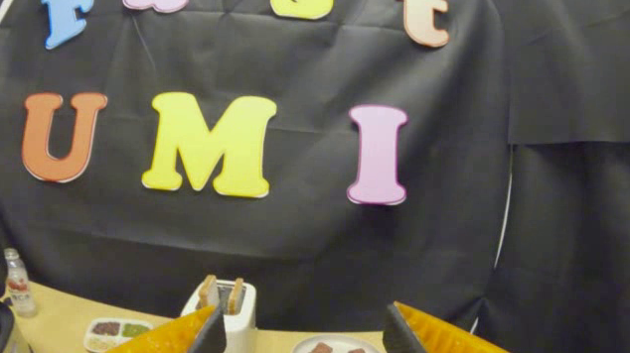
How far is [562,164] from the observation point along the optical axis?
0.701 metres

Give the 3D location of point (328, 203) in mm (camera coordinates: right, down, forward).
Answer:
(36, 82, 852)

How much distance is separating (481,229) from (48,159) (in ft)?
4.426

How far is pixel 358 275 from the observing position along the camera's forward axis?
0.857 meters

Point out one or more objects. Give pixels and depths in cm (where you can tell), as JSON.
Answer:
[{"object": "divided tray", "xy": [114, 334], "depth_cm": 52.0}, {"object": "small bottle", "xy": [15, 285]}, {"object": "white toaster", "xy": [229, 324]}]

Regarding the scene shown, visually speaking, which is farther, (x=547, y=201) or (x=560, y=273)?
(x=547, y=201)

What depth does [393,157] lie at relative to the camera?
0.870 m

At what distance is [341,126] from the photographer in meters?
0.876

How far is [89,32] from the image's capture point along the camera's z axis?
744mm

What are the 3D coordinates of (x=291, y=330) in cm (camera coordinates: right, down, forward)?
(-6.4, 50.9, 83.3)

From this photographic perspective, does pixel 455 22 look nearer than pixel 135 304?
No

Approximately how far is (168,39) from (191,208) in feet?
1.901

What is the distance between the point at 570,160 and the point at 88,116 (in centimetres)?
138.0

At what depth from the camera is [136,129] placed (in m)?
0.794

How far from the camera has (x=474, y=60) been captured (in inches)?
35.63

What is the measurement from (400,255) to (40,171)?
1122 mm

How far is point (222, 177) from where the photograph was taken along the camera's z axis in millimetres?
832
